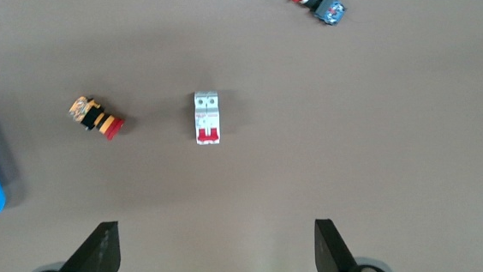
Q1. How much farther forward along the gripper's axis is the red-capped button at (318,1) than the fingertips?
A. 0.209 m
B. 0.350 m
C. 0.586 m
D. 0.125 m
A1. B

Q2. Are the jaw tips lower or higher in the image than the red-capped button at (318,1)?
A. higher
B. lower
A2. B

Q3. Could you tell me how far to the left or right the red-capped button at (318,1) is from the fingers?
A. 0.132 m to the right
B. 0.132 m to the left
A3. A

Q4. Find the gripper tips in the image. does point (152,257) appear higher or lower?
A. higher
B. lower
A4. B

